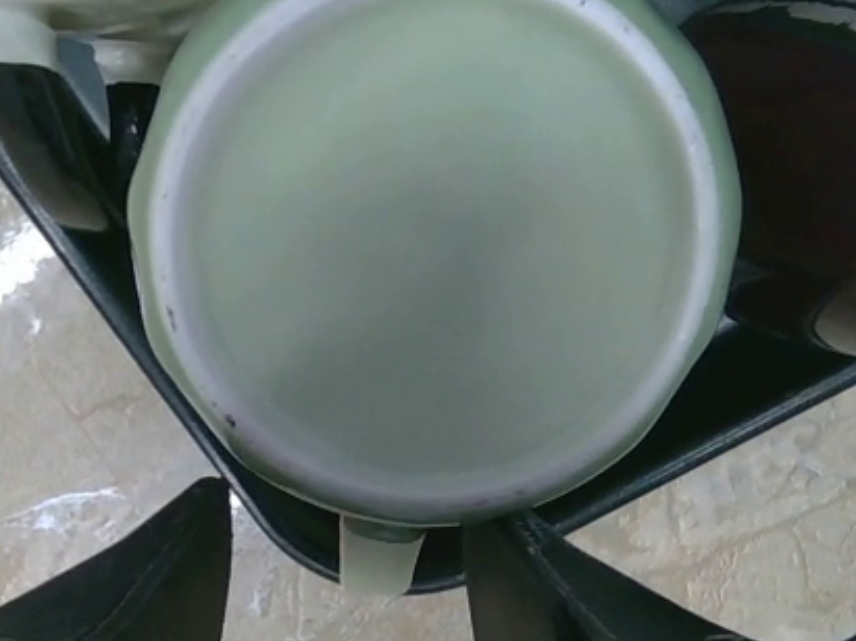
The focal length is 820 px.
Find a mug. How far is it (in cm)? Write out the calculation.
Location: (436, 196)
Opposite edges: (203, 413), (661, 19)
Size in the image = √((661 − 203)² + (413 − 19)²) = 604 px
Real size ≈ 7.3 cm
Distance from the camera = focal length × real size / size in the image = 820 × 7.3 / 604 = 9.9 cm
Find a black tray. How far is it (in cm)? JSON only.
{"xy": [757, 379], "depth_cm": 18.1}
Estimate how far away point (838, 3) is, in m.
0.121
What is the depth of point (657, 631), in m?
0.080
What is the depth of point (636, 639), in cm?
7.7
